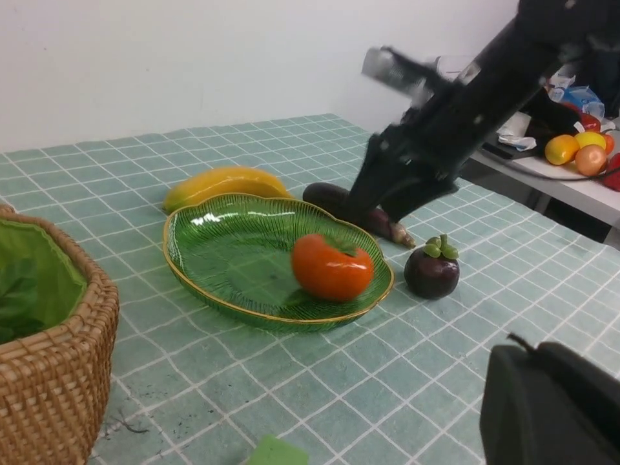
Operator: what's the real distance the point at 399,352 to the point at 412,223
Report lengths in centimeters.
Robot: 32.3 centimeters
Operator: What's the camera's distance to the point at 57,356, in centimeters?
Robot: 31.5 centimeters
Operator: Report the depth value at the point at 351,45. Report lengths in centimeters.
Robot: 116.4 centimeters
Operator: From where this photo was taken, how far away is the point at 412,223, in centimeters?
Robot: 89.3 centimeters
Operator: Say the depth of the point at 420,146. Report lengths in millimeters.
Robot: 505 millimeters
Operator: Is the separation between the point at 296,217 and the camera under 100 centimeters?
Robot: Yes
